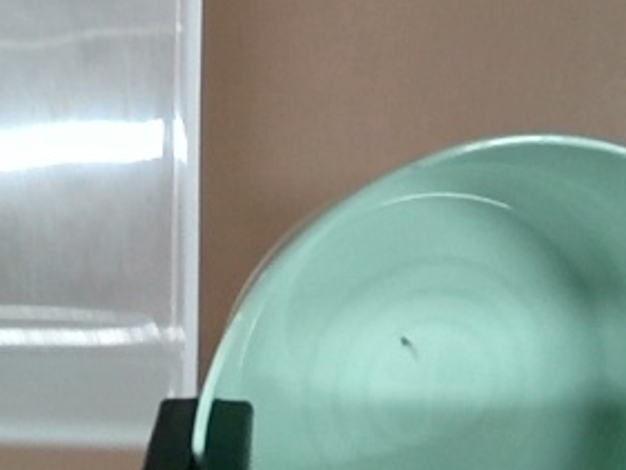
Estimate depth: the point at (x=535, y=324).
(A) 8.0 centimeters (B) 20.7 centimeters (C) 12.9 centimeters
B
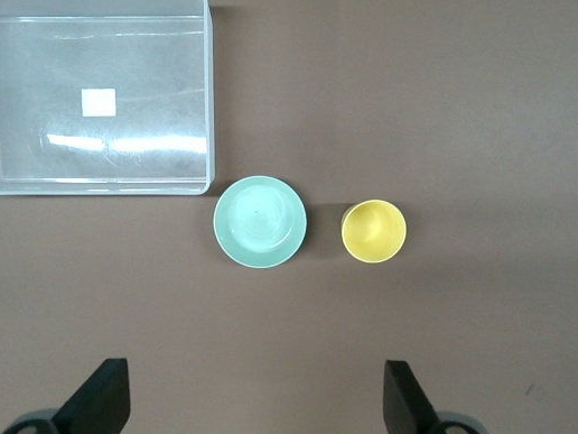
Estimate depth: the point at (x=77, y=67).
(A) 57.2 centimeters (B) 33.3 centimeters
A
